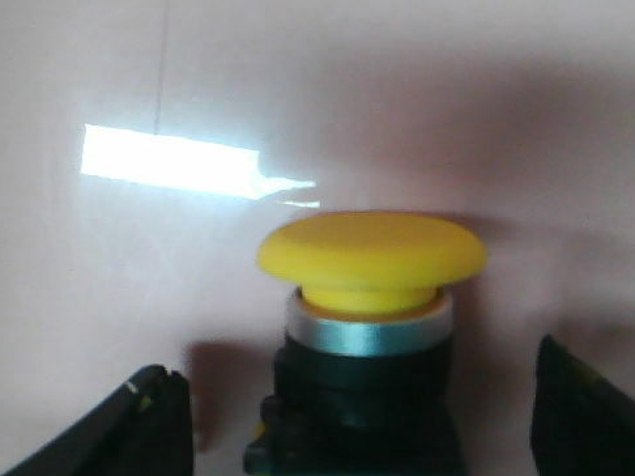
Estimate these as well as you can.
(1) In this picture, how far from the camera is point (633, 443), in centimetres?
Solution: 8.1 cm
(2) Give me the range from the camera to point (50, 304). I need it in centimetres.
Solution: 14.1 cm
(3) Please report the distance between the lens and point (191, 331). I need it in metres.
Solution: 0.139 m
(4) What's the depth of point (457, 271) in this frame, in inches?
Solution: 4.0 in
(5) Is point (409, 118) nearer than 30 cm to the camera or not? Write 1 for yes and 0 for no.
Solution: 1
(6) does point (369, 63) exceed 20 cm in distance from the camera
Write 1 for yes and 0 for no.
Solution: 0
